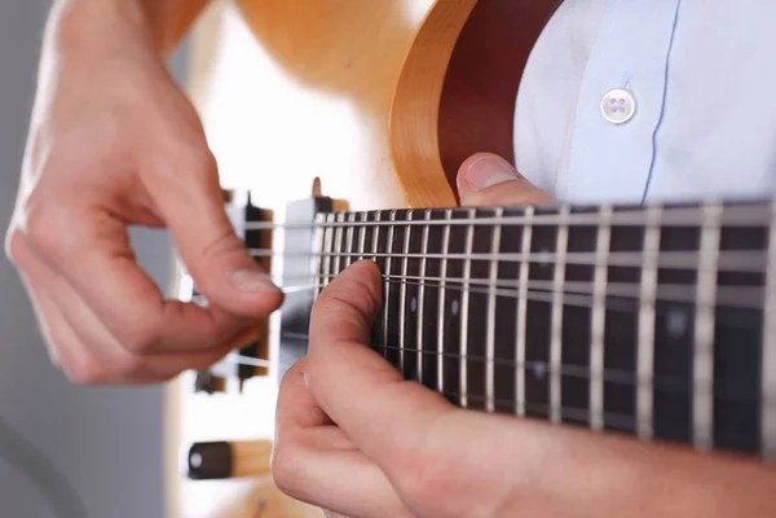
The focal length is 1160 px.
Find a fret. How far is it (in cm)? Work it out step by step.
Position in the image: (768, 354)
Opposite edges: (766, 457), (774, 203)
Size in the image = √((774 − 766)² + (457 − 203)²) = 254 px
Real size ≈ 5.2 cm
Distance = focal length × real size ÷ size in the image = 1160 × 5.2 ÷ 254 = 23.7 cm
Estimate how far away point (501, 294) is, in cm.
29.7
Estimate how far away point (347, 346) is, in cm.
33.3
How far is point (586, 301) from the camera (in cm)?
27.1
